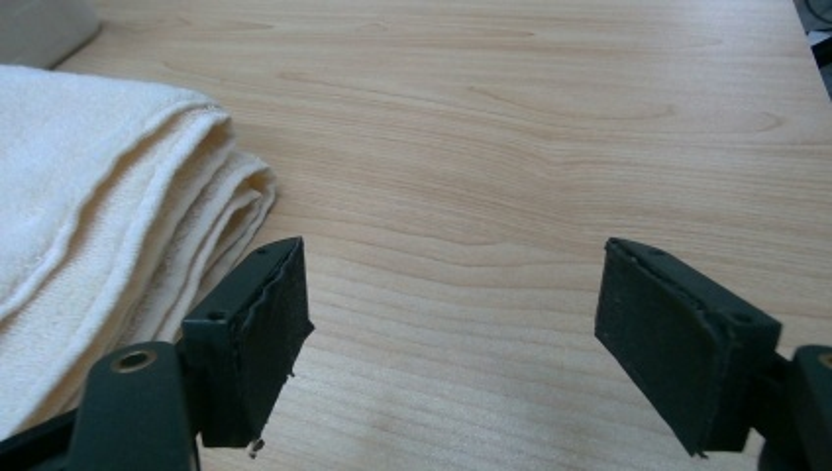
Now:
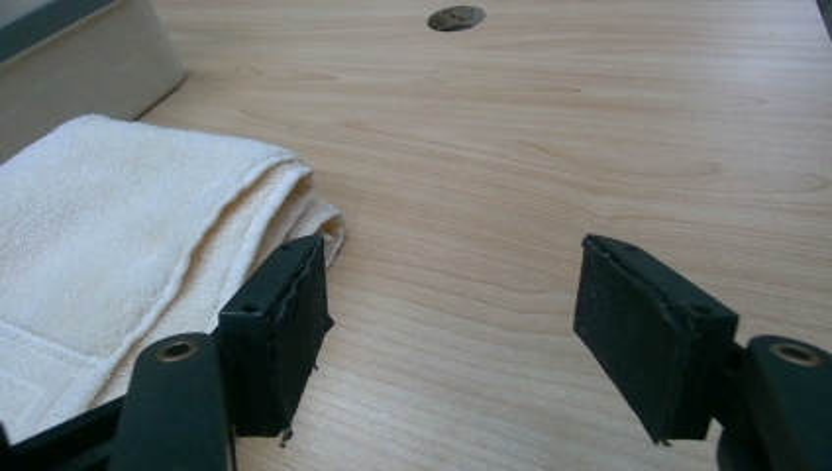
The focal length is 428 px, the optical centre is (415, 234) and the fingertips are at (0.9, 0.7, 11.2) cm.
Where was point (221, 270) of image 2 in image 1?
[117, 230]
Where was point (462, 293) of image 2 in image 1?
[404, 248]
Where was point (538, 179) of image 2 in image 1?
[488, 126]
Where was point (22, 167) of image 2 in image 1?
out of view
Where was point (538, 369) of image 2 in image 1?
[485, 325]
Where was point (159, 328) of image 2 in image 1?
[40, 299]
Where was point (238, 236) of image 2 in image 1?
[138, 190]
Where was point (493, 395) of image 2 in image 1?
[436, 355]
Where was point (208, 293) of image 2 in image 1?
[103, 256]
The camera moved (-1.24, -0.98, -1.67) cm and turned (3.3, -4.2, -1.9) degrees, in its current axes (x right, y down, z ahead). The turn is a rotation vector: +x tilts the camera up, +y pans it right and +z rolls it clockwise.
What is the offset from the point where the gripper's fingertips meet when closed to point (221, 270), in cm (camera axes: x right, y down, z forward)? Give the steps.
Same point in image 1: (117, 230)
Lens distortion: small
Corrected for the turn = (117, 230) rotated by (-3.3, 4.2, 1.9) degrees = (161, 245)
Parallax in x = 161 - 221 = -60 px
Pixels from centre = 161 - 415 = -254 px
Depth = (focal length × move right - pixels from centre × move ahead) / parallax = (428 × (-1.24) - (-254) × (-1.67)) / (-60) = (-530.72 - 424.18) / (-60) = -954.9 / (-60) = 15.9 cm
Right of the camera = (x - centre x) × depth / focal length = (221 - 415) × 15.9 / 428 = -7.2 cm
Down from the camera = (y - centre y) × depth / focal length = (270 - 234) × 15.9 / 428 = 1.3 cm
Offset = (right, down, depth) - fingertips = (-7.2, 1.3, 15.9) - (0.9, 0.7, 11.2) = (-8.1, 0.6, 4.7) cm
Between the fingers? no
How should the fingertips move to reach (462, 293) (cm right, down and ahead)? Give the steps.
Same point in image 1: (404, 248)
Lens distortion: small
Corrected for the turn = (404, 248) rotated by (-3.3, 4.2, 1.9) degrees = (435, 273)
Parallax in x = 435 - 462 = -27 px
Pixels from centre = 435 - 415 = 20 px
Depth = (focal length × move right - pixels from centre × move ahead) / parallax = (428 × (-1.24) - 20 × (-1.67)) / (-27) = (-530.72 - (-33.4)) / (-27) = -497.32 / (-27) = 18.4 cm
Right of the camera = (x - centre x) × depth / focal length = (462 - 415) × 18.4 / 428 = 2.0 cm
Down from the camera = (y - centre y) × depth / focal length = (293 - 234) × 18.4 / 428 = 2.5 cm
Offset = (right, down, depth) - fingertips = (2.0, 2.5, 18.4) - (0.9, 0.7, 11.2) = (1.1, 1.8, 7.2) cm
Between the fingers? no
